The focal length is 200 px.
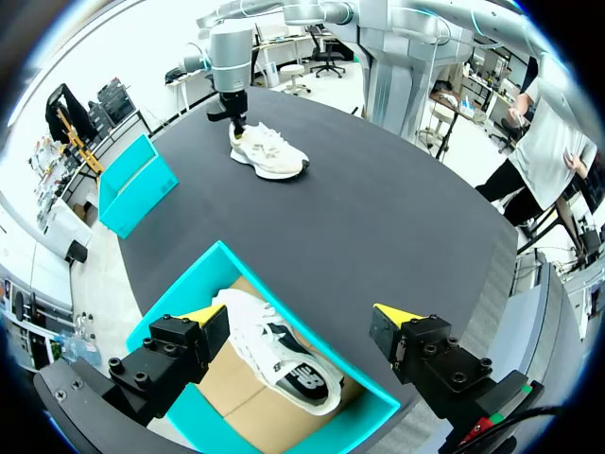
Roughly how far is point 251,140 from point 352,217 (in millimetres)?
335

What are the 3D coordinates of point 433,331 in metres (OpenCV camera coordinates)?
(0.053, 0.040, 0.060)

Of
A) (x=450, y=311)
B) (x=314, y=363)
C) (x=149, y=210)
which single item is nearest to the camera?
(x=314, y=363)

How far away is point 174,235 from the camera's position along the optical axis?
0.486 meters

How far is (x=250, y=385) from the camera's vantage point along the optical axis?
0.300m

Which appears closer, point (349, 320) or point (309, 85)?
point (349, 320)

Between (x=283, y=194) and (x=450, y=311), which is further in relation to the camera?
(x=283, y=194)

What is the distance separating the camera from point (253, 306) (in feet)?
1.008

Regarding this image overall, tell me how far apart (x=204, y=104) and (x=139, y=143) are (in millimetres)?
505

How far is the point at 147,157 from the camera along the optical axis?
69.3 cm

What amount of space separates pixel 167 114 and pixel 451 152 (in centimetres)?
400.4

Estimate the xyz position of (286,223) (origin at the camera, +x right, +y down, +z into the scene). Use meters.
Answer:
(-0.033, -0.019, 0.470)

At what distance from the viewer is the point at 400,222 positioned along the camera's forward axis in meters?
0.445

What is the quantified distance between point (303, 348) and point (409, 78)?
1.061 meters

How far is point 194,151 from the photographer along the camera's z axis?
667 millimetres

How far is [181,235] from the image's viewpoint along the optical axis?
19.07 inches

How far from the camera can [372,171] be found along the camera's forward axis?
528mm

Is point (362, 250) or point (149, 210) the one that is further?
point (149, 210)

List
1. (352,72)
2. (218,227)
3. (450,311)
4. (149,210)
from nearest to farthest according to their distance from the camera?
(450,311), (218,227), (149,210), (352,72)

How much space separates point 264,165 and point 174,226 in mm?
316

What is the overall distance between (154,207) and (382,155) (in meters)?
0.775

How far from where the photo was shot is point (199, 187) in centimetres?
56.2

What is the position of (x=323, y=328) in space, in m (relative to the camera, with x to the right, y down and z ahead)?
(0.044, 0.187, 0.353)
